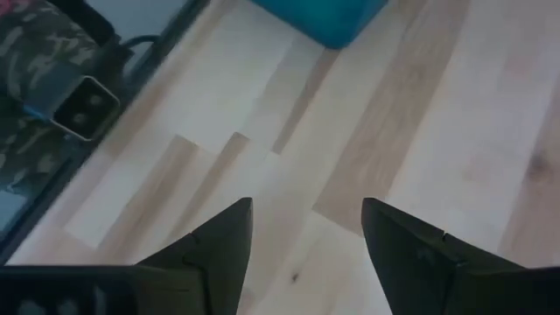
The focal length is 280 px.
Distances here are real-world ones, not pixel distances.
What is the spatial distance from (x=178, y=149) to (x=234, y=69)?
8.8cm

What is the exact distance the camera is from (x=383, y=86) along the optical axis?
24.9 centimetres

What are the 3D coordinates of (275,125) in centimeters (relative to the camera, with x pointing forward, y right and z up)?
(24.2, -0.5, 2.9)

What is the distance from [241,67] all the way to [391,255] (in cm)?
22.0

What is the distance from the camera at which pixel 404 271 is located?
0.252 feet

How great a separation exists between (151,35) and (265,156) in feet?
0.540

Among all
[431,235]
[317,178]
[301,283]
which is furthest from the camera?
[317,178]

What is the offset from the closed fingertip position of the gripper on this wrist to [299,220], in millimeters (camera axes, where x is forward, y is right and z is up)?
(109, 4, -28)

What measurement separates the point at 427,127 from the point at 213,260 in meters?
0.227

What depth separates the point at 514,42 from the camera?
0.844ft

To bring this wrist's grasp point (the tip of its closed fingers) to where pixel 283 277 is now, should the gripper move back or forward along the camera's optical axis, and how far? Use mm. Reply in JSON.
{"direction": "forward", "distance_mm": 98}

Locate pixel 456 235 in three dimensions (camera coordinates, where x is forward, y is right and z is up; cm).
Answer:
(21.1, 13.1, -5.7)

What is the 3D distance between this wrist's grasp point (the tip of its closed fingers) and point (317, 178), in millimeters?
119

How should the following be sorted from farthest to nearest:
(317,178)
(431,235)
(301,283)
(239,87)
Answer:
(239,87), (317,178), (301,283), (431,235)

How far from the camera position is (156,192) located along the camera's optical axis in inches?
9.01

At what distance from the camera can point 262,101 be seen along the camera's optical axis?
24.9cm

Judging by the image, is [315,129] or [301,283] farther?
[315,129]

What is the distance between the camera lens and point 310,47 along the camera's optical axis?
10.36 inches

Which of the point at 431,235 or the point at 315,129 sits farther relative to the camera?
the point at 315,129

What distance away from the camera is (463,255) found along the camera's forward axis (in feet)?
0.203

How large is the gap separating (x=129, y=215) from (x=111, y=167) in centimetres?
4.5

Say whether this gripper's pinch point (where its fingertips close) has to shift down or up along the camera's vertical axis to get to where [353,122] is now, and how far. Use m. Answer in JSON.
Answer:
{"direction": "up", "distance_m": 0.051}

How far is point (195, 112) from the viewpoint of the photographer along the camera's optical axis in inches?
9.77

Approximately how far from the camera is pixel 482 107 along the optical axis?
240 mm

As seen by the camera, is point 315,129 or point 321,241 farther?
point 315,129

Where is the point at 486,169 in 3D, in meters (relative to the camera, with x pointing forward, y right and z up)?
(0.224, 0.163, -0.007)

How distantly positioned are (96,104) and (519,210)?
1.099 feet
